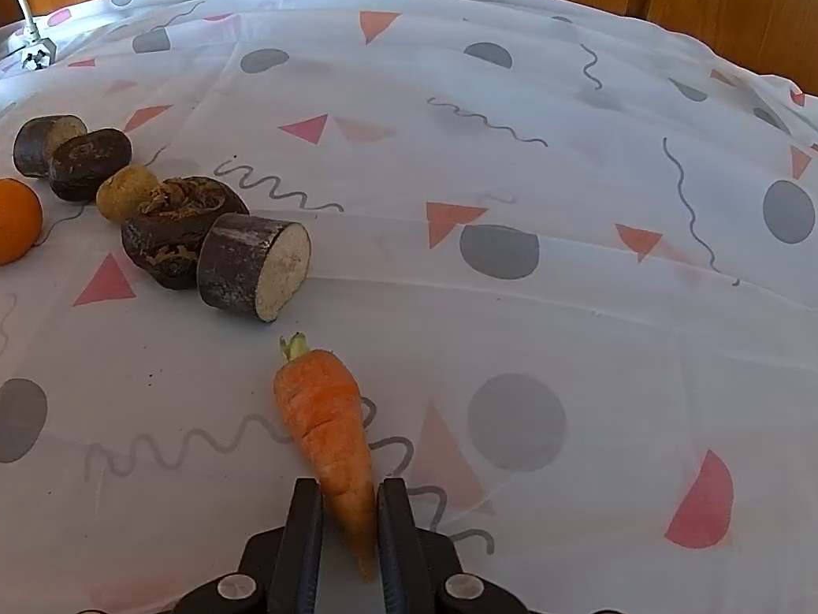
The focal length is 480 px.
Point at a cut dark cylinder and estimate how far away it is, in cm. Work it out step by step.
Pixel: (250, 267)
Edge pixels: (239, 313), (266, 218)
Apparent size = √((266 - 239)² + (313 - 218)²) = 99 px
Actual size ≈ 3.0 cm
Depth = focal length × actual size / apparent size = 480 × 3.0 / 99 = 14.5 cm
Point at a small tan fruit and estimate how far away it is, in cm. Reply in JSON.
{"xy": [120, 196], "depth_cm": 17.0}
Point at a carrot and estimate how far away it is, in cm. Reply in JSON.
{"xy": [317, 392], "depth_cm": 12.6}
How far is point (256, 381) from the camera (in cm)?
14.4
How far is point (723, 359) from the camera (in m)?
0.140
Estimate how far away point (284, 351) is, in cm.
14.5
